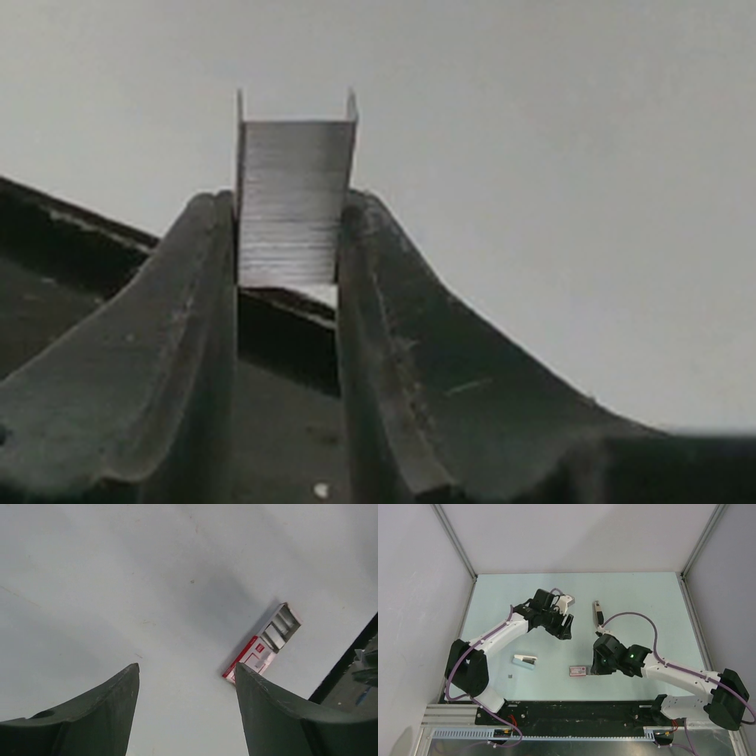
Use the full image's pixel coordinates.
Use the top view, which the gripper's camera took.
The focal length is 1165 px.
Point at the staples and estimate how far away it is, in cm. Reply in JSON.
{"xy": [291, 164], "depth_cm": 13.1}
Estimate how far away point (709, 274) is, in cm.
23.3
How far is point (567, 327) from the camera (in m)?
0.250
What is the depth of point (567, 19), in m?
0.224
